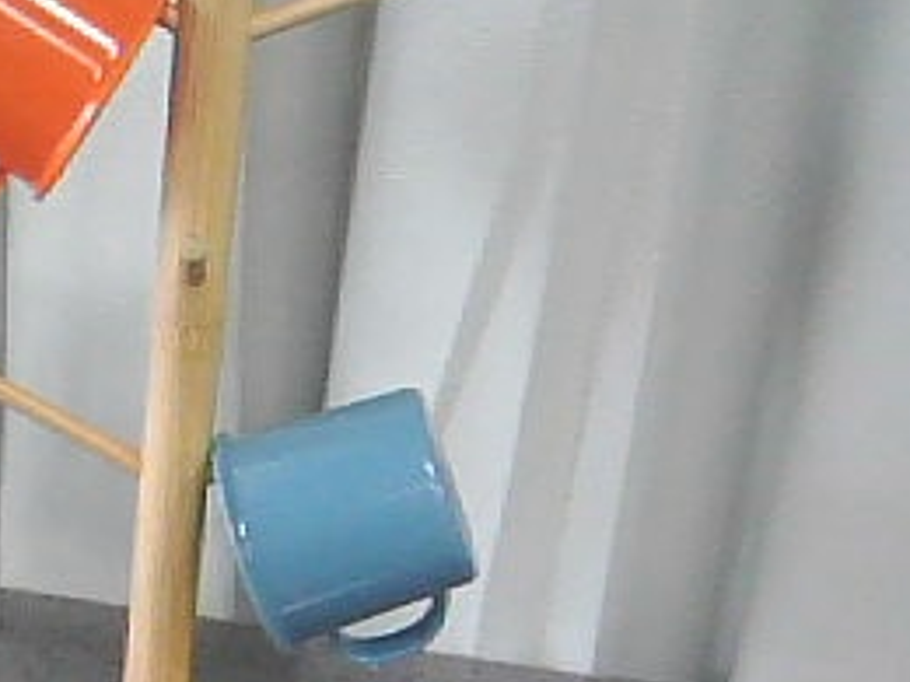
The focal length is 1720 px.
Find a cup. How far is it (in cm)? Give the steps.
Position in the image: (344, 519)
Edge pixels: (238, 567), (461, 507)
Apparent size = √((461 − 238)² + (567 − 507)²) = 231 px
Physical size ≈ 7.2 cm
Depth = focal length × physical size / apparent size = 1720 × 7.2 / 231 = 53.6 cm
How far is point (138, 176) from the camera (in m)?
0.64
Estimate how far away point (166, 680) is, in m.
0.57
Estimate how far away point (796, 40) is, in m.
0.62
